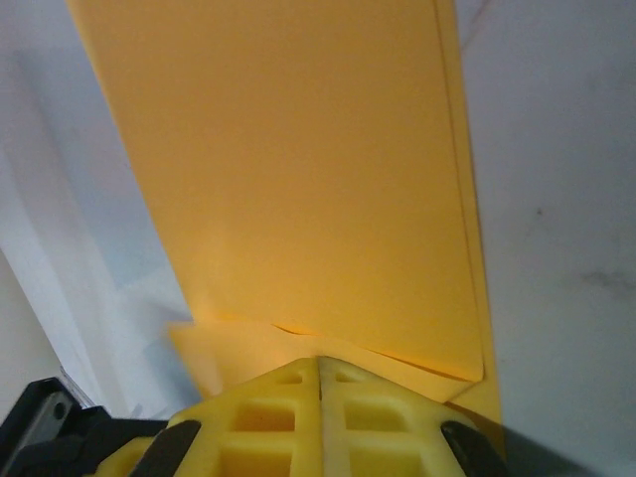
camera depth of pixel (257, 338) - 109 millimeters
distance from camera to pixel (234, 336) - 119 millimeters
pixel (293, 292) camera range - 89 millimeters
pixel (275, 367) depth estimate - 108 millimeters
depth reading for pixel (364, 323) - 77 millimeters
